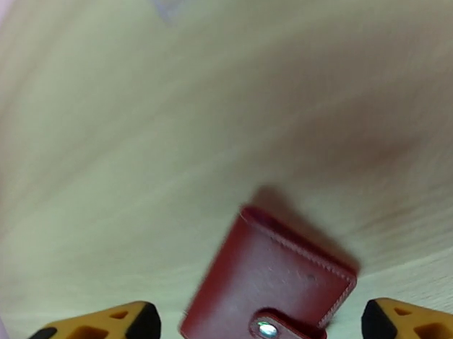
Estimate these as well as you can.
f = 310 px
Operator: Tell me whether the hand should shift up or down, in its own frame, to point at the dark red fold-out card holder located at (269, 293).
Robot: Down.
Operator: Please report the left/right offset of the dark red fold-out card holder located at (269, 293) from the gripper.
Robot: Right: 4 mm.
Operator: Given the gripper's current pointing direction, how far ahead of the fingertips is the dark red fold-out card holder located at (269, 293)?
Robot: 46 mm.
